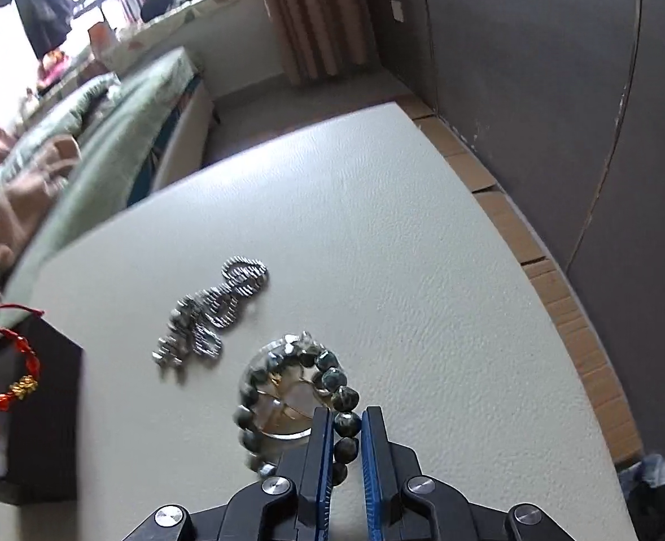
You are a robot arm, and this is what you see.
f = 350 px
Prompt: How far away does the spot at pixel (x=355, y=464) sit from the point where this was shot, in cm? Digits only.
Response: 12.7

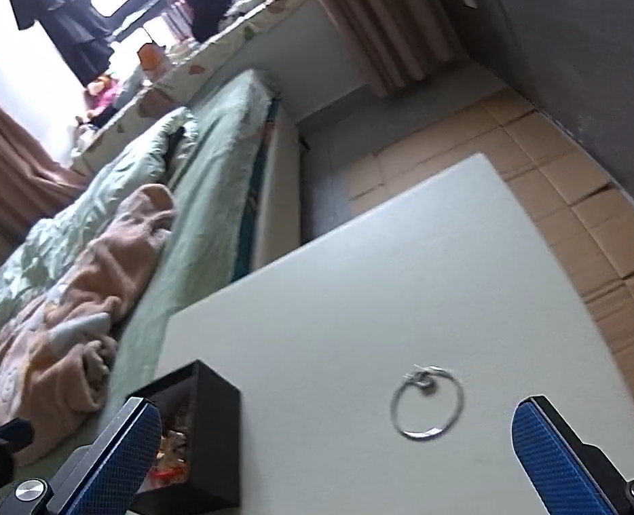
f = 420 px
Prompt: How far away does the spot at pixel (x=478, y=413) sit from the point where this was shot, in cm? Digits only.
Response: 23.1

